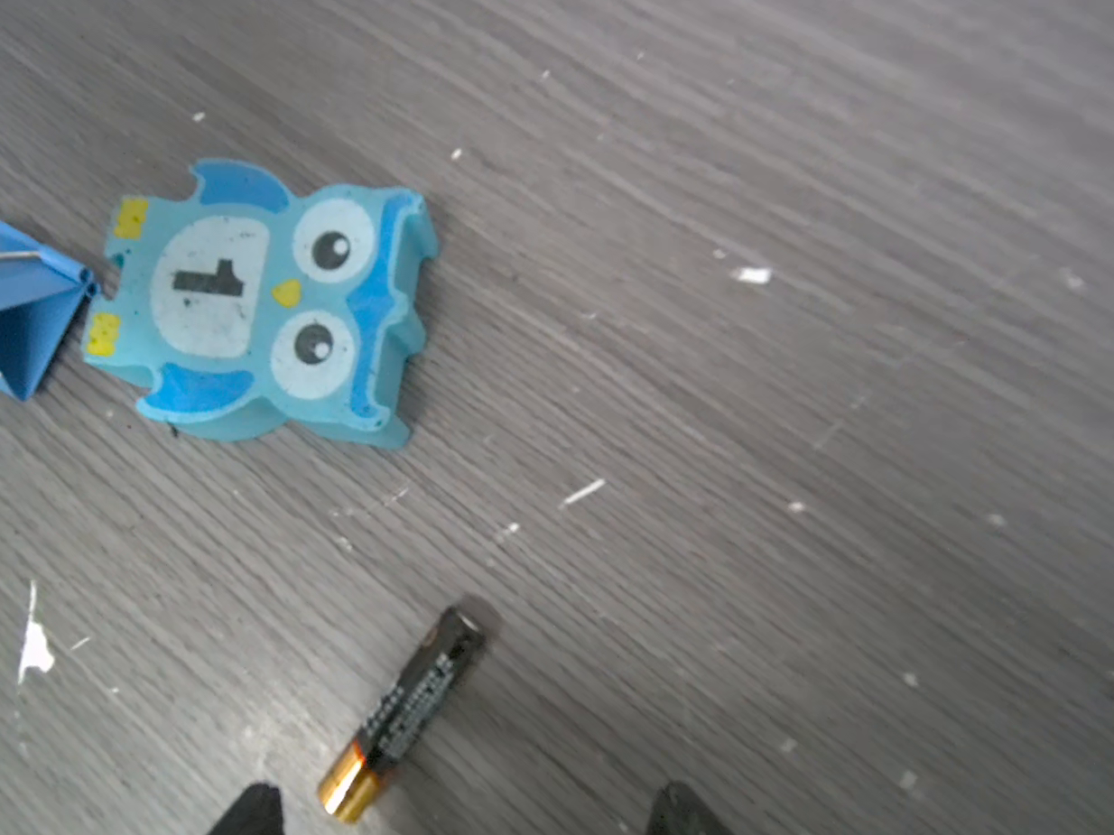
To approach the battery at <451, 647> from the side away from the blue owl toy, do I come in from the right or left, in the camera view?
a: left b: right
b
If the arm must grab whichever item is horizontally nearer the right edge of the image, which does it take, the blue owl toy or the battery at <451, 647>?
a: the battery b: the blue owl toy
a
